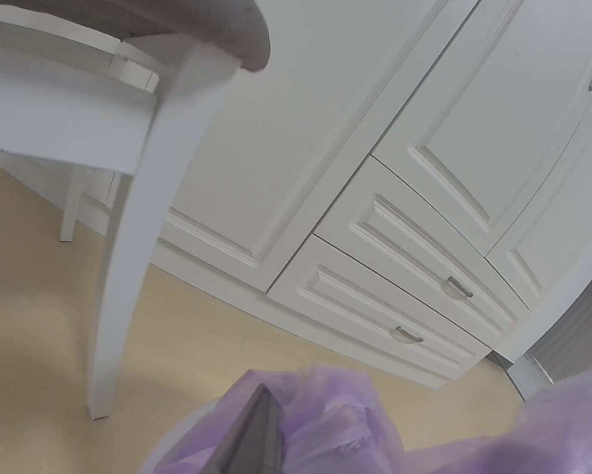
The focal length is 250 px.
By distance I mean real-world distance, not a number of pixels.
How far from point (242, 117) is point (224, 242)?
0.243 m

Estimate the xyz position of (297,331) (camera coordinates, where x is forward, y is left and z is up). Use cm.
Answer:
(61.5, -0.4, -24.0)

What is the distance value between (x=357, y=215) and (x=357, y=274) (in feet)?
0.444

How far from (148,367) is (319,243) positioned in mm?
386

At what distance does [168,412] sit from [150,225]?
1.093 feet

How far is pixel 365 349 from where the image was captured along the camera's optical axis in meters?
0.651

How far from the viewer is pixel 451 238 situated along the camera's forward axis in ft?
1.655

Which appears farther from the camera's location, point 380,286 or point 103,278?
point 380,286

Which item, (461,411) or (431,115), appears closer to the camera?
(431,115)

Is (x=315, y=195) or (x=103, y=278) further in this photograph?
(x=315, y=195)

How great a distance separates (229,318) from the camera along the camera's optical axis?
53.8 centimetres

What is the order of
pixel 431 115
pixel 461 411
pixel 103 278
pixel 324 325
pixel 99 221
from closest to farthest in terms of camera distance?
1. pixel 103 278
2. pixel 431 115
3. pixel 99 221
4. pixel 324 325
5. pixel 461 411

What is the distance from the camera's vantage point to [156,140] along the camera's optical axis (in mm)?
103

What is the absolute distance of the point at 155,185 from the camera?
0.381 feet

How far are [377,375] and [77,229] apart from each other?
2.900 feet

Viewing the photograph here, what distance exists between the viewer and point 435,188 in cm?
45.9

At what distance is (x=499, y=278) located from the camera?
0.559 m

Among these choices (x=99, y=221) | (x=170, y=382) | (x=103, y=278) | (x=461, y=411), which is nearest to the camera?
(x=103, y=278)

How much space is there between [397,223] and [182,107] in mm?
464

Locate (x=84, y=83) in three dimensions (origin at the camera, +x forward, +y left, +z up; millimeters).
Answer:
(68, 79, 60)

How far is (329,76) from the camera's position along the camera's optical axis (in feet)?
1.230

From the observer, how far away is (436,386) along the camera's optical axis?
2.532 ft

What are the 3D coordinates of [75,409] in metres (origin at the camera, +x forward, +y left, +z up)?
(0.209, 0.287, -0.221)
